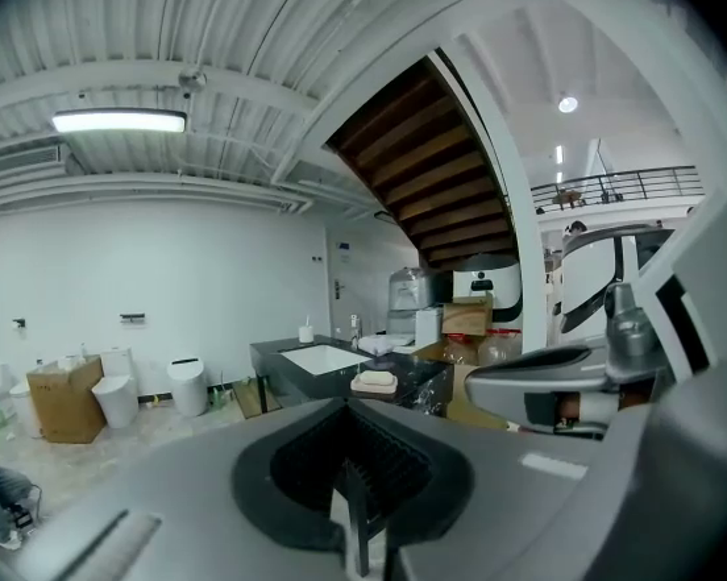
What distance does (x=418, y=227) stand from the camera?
8.744ft

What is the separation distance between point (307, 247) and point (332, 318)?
4.307ft

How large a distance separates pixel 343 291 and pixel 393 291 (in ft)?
5.366

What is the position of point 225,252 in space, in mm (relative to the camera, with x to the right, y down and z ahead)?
(-1852, -544, 2318)

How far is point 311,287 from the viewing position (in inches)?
126.75

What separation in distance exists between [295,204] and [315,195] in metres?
0.369

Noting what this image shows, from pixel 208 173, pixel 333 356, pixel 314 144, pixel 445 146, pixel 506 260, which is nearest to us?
pixel 333 356

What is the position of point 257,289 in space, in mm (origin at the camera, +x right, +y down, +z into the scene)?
(-1506, -30, 2599)

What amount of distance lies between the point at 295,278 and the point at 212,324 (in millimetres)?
1403

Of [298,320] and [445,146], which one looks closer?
[445,146]

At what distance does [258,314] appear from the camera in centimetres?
257.5

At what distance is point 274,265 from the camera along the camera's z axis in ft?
9.219

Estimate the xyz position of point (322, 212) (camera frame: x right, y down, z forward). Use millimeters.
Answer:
(-741, -1436, 3480)

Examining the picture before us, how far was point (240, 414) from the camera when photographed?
1.621 m

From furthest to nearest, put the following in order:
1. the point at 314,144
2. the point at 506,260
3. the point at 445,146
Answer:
the point at 314,144, the point at 445,146, the point at 506,260

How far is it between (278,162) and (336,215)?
160.3cm

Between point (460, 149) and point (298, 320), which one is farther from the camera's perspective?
point (298, 320)

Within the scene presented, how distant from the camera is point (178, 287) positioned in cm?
186.1

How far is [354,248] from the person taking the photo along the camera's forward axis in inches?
156.28

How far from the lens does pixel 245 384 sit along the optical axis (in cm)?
218.1

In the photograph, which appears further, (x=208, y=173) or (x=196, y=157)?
(x=208, y=173)

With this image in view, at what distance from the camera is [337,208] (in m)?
3.745

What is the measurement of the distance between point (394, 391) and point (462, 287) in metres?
1.329
